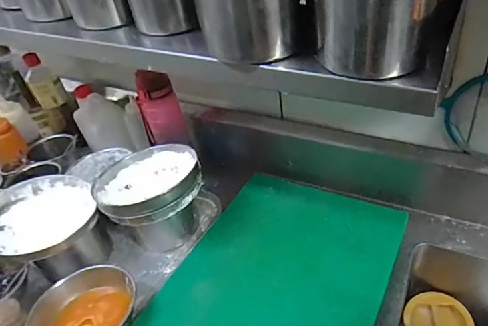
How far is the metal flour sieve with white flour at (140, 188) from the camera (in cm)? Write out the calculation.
Edge pixels: (103, 213), (194, 150)
Actual size: about 22.2 cm
Apparent size = sqrt((194 - 103)^2 + (213 - 150)^2) = 111 px
Focal length: about 400 px
Depth = focal length * actual size / apparent size = 400 * 22.2 / 111 = 80.0 cm
